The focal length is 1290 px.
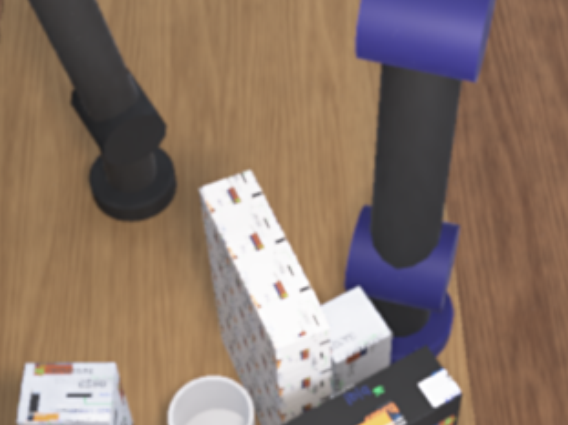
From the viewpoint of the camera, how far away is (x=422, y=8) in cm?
107.4

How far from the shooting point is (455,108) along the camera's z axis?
1.19m

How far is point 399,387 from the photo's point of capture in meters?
1.23

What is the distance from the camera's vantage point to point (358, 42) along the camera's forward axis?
43.40 inches

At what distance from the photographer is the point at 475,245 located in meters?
2.33

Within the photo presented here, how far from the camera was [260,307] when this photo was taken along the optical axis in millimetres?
1187

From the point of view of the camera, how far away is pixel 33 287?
1568 mm

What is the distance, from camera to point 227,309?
1380 mm
